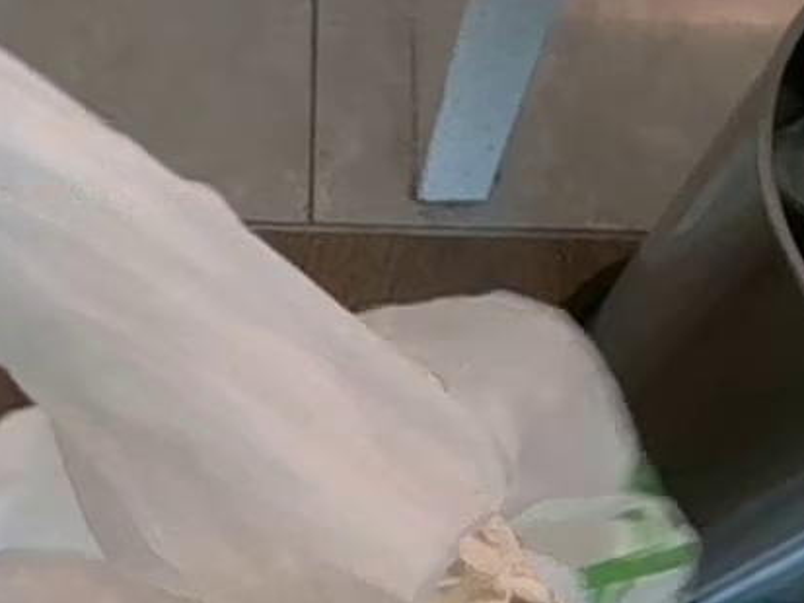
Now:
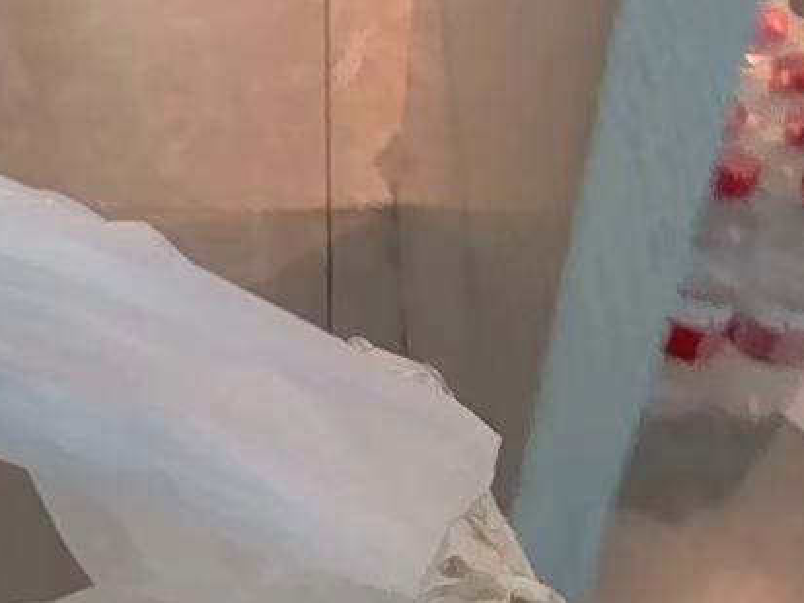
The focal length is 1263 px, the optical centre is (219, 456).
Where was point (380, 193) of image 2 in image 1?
out of view
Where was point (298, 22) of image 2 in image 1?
out of view
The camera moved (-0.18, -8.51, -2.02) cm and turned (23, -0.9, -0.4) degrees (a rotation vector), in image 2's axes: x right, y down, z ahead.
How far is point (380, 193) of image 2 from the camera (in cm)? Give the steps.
Match in image 1: out of view, so can't triangulate
Depth ≈ 115.6 cm
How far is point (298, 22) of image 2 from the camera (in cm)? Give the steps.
Match in image 1: out of view, so can't triangulate
Depth ≈ 134.9 cm
